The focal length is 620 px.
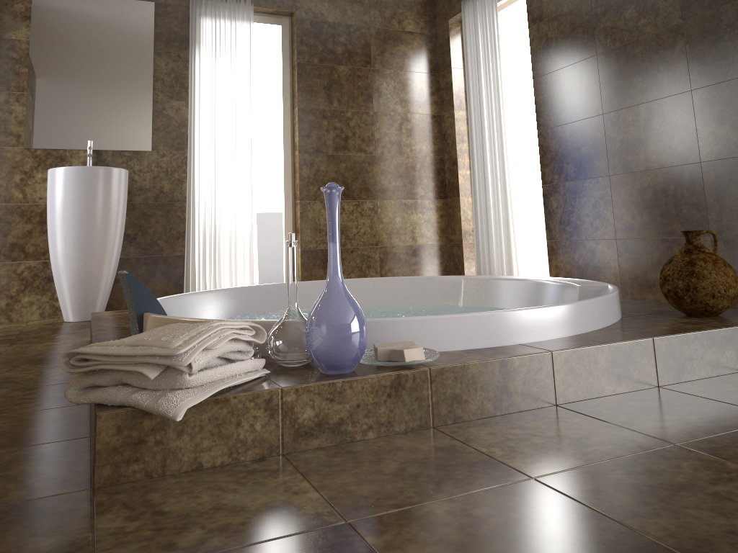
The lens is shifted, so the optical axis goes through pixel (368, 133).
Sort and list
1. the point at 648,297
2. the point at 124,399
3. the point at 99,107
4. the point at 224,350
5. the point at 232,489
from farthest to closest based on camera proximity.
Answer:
the point at 99,107
the point at 648,297
the point at 224,350
the point at 124,399
the point at 232,489

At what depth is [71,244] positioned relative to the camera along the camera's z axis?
3.61 m

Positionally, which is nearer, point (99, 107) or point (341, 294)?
point (341, 294)

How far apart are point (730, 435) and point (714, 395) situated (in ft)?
1.07

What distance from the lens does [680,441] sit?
3.89 feet

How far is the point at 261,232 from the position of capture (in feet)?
23.2

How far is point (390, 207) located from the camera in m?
4.93

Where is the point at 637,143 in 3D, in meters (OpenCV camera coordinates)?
(1.45, 0.06, 3.37)

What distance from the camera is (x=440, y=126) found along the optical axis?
17.2 feet

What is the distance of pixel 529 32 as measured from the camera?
4.24 meters

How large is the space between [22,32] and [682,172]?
4.04 meters

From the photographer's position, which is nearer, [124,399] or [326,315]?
[124,399]

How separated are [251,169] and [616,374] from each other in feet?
10.8

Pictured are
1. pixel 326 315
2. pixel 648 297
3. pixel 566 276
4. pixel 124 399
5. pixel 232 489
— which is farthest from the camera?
pixel 566 276

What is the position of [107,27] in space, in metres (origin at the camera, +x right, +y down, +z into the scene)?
(-1.80, -0.73, 4.28)

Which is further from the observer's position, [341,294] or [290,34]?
[290,34]

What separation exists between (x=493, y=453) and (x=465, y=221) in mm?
3830

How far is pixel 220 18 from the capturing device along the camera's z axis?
4.59m

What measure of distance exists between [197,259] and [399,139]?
1.83 meters

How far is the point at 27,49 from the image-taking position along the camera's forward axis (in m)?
4.07

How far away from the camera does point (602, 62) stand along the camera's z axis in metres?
3.62

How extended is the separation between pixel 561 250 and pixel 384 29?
232 centimetres

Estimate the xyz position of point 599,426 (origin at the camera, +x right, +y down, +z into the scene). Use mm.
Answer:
(482, 612, 1298)
